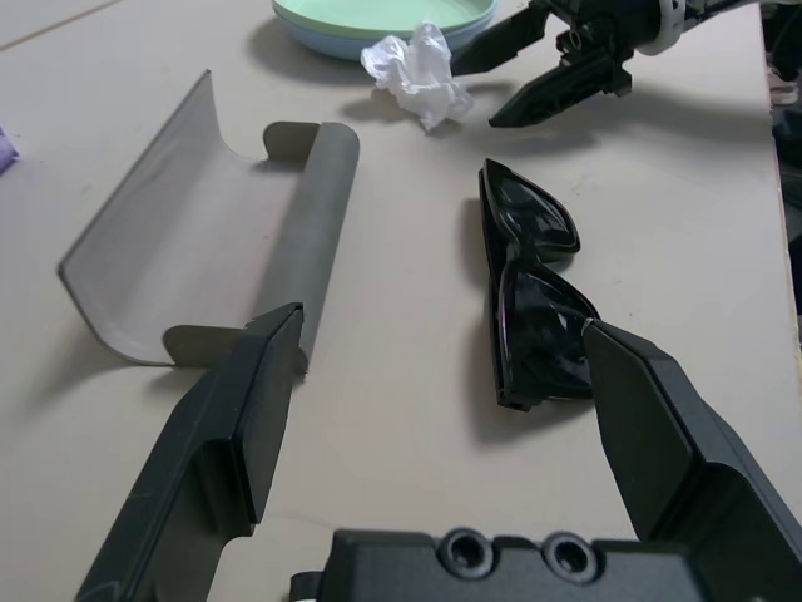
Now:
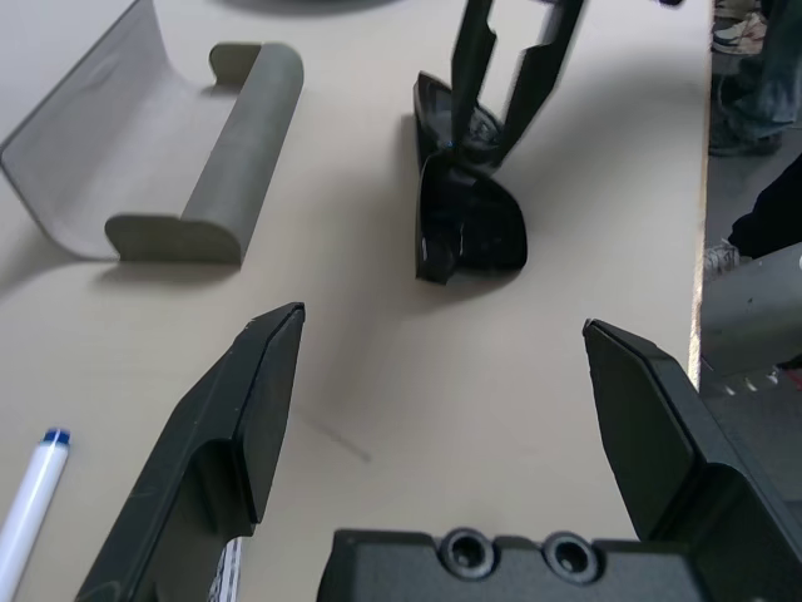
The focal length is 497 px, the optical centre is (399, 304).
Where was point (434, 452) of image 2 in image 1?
out of view
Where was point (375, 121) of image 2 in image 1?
[436, 204]
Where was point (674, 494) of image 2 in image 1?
on the gripper
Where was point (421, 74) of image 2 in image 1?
[488, 162]
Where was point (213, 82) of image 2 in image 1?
[267, 161]
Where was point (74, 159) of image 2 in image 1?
[130, 256]
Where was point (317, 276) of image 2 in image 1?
[387, 391]
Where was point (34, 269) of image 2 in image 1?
[83, 374]
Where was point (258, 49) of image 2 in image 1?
[316, 129]
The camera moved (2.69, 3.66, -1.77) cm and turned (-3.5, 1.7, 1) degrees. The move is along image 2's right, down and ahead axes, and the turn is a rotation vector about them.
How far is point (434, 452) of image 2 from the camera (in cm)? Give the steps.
In image 1: out of view, so can't triangulate
Depth by eye ≈ 17.8 cm
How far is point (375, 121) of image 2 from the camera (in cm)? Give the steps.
In image 1: (436, 204)
Lens distortion: small
Corrected for the turn = (436, 204) rotated by (3.5, -1.7, -1) degrees = (420, 172)
Disparity in y = 172 - 121 = 51 px
Pixels from centre = 172 - 304 = -132 px
Depth = (focal length * move down - pixels from centre * move ahead) / disparity = (497 * 3.66 - (-132) * (-1.77)) / 51 = (1819.02 - 233.64) / 51 = 1585.38 / 51 = 31.1 cm
